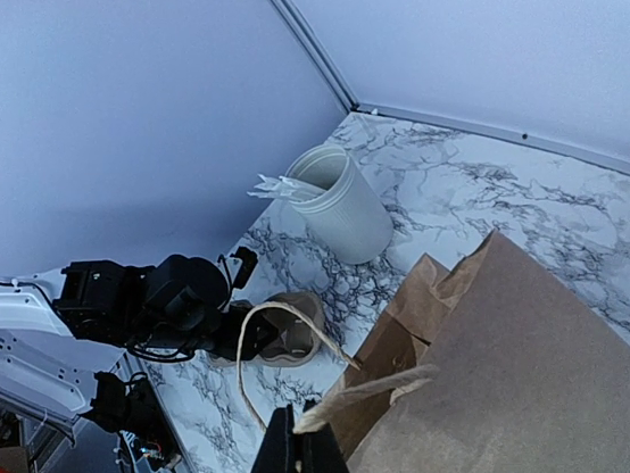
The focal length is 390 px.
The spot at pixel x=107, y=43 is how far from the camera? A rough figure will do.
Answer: 0.56 m
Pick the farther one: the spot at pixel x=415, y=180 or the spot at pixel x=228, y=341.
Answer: The spot at pixel x=415, y=180
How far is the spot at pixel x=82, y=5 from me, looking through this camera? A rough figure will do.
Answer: 0.50 m
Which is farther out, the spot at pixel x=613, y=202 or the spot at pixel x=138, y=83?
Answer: The spot at pixel x=138, y=83
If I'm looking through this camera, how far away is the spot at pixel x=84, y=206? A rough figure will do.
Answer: 0.62 m
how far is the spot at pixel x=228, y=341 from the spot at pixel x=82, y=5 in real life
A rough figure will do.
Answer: 0.60 m
